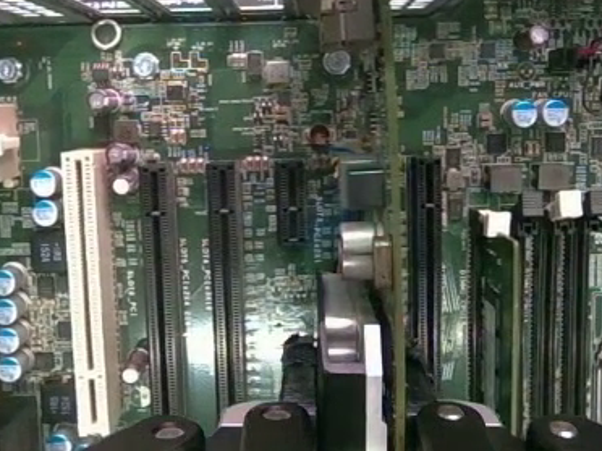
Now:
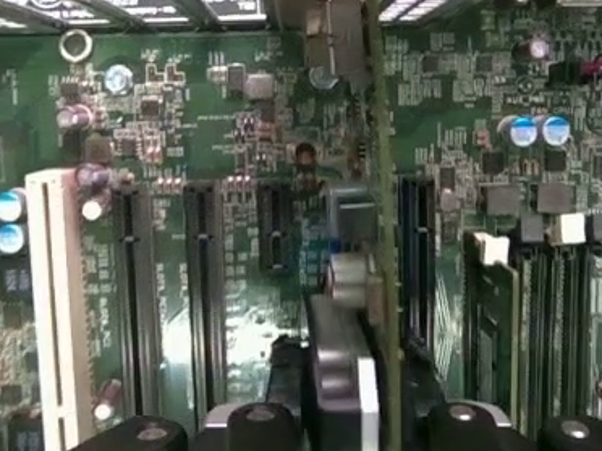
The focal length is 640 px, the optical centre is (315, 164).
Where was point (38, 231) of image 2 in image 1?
[71, 206]
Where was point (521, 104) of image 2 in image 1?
[523, 88]
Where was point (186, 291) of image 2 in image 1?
[208, 264]
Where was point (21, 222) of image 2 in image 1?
[56, 198]
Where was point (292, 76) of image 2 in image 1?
[307, 63]
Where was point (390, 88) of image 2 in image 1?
[399, 73]
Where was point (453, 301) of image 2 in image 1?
[459, 275]
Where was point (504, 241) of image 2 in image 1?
[506, 215]
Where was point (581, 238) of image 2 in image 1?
[579, 212]
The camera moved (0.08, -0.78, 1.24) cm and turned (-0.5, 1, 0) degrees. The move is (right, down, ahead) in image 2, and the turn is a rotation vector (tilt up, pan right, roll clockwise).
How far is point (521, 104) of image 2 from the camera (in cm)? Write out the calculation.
Match in image 1: (523, 88)
Lens distortion: small
Without the rotation = (523, 88) rotated by (0.5, -1, 0) degrees = (511, 83)
Shift in y = 83 - 104 = -21 px
Pixels from centre = 83 - 164 = -81 px
Depth = (focal length * move down - pixels from centre * move ahead) / shift = (640 * (-0.78) - (-81) * 1.24) / (-21) = (-499.2 - (-100.44)) / (-21) = -398.76 / (-21) = 19.0 cm
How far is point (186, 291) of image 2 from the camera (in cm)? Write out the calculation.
Match in image 1: (208, 264)
Lens distortion: small
Without the rotation = (208, 264) rotated by (0.5, -1, 0) degrees = (197, 259)
Shift in y = 259 - 291 = -32 px
Pixels from centre = 259 - 164 = 95 px
Depth = (focal length * move down - pixels from centre * move ahead) / shift = (640 * (-0.78) - 95 * 1.24) / (-32) = (-499.2 - 117.8) / (-32) = -617 / (-32) = 19.3 cm
